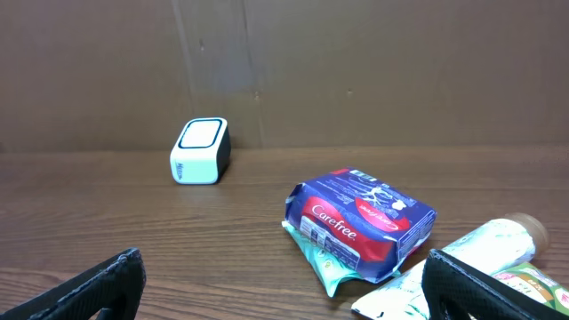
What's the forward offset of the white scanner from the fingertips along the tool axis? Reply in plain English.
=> For the fingertips to be even with the white scanner, the arm must advance 39.9 cm.
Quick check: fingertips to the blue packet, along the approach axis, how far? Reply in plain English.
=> Only counting the approach direction, the blue packet is forward of the fingertip plane by 15.0 cm.
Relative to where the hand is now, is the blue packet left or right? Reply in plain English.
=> In the photo, the blue packet is found to the right of the gripper.
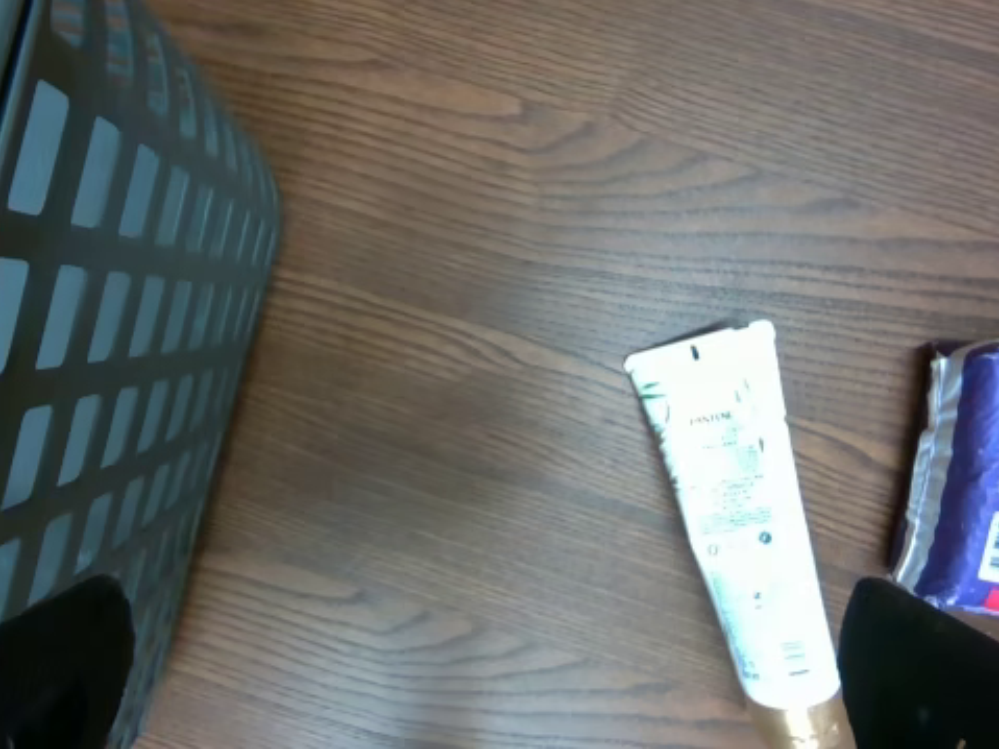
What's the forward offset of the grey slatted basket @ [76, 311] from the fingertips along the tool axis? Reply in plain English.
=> For the fingertips to be even with the grey slatted basket @ [76, 311], the arm must advance 8.9 cm.
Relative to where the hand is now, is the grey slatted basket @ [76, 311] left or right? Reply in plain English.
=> In the photo, the grey slatted basket @ [76, 311] is found to the left of the gripper.
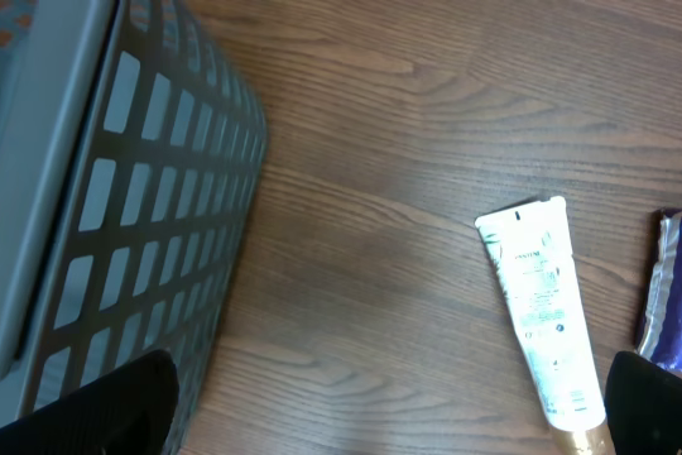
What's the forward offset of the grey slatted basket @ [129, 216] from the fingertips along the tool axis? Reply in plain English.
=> For the fingertips to be even with the grey slatted basket, the arm must advance 8.1 cm.
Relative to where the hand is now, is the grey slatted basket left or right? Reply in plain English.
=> In the photo, the grey slatted basket is found to the left of the gripper.
